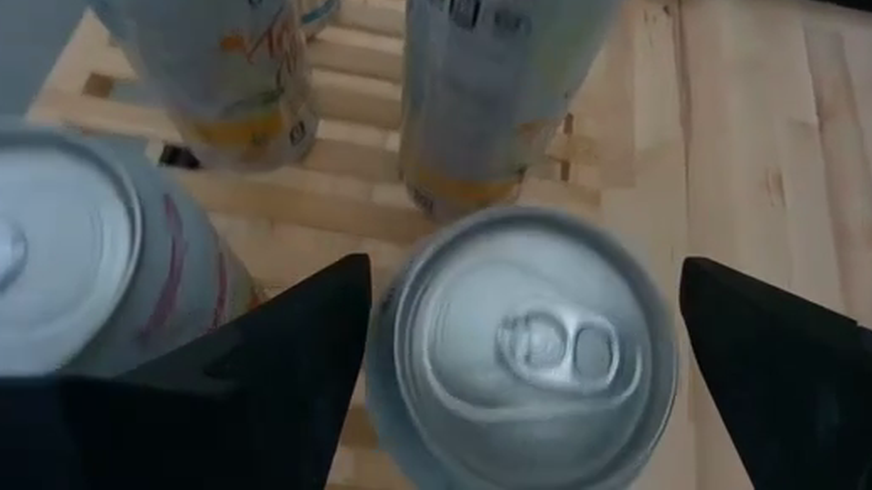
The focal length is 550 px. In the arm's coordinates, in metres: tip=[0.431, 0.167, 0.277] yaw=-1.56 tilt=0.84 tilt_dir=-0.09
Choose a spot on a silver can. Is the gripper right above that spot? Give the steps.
Silver can: pixel (49, 271)
Spot straight below the gripper: (540, 287)
Error right in the image ≈ -0.089 m
Error up in the image ≈ -0.002 m
Image right, in the arm's axes = (cos(yaw), sin(yaw)) = (cos(-1.56), sin(-1.56)) = (0.011, -1.000)
Image up, in the arm's axes = (-sin(yaw), cos(yaw)) = (1.000, 0.011)
Move = error right · image right + error up · image up = -0.089 · (0.011, -1.000) + (-0.002) · (1.000, 0.011) = (-0.003, 0.089) m
Target = tip + move = (0.431, 0.167) + (-0.003, 0.089) = (0.428, 0.256) m
Distance to move = √((-0.003)² + 0.089²) = 0.089 m
Lined up (within 0.02 m)? 0.089 ≥ 0.02, so no
